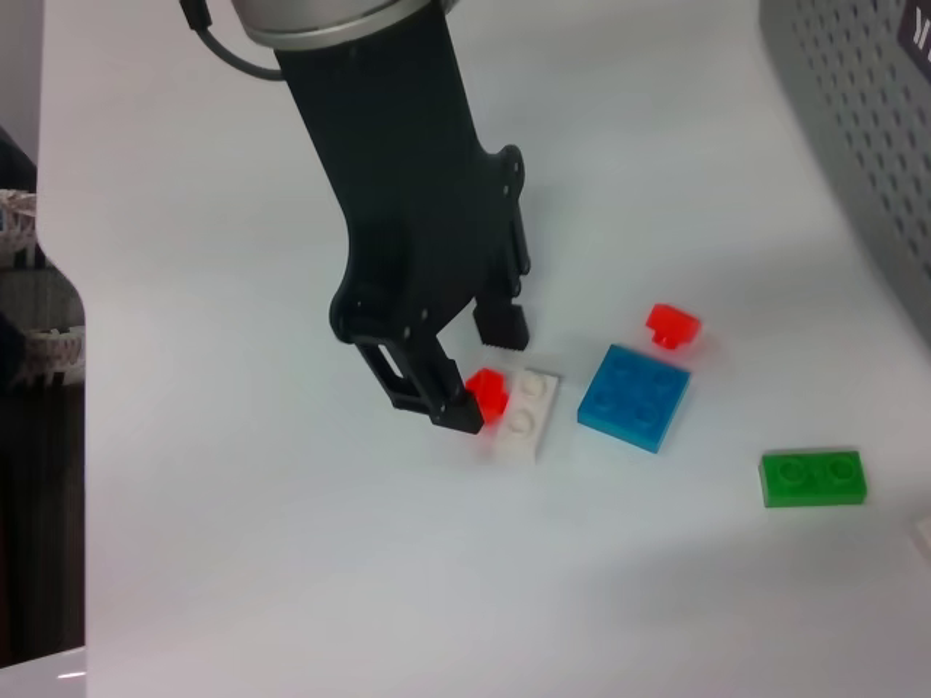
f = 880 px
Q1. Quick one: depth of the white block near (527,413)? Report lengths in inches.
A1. Roughly 12.8 in

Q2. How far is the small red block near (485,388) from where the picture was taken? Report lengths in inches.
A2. Roughly 12.8 in

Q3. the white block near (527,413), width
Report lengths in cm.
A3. Roughly 1.5 cm

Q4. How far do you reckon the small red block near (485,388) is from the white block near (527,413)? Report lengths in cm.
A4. Roughly 1.8 cm

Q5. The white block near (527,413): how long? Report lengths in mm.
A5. Roughly 33 mm

